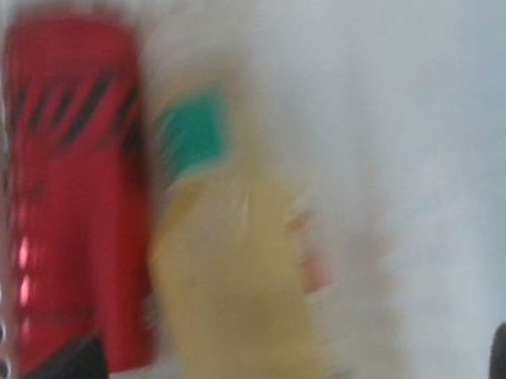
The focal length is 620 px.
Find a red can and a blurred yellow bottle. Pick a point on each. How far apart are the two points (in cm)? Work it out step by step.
Red can: pixel (77, 203), depth ≈ 25.3 cm
Blurred yellow bottle: pixel (243, 313), depth ≈ 22.5 cm
Offset in the image plane ≈ 8.0 cm
Depth offset = 25.3 - 22.5 = 2.8 cm
Total distance = sqrt(offset in the image plane^2 + depth offset^2) = sqrt(8.0^2 + 2.8^2) = 8.5 cm
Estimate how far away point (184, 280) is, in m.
0.228
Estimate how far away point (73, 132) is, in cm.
25.5
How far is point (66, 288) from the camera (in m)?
0.250
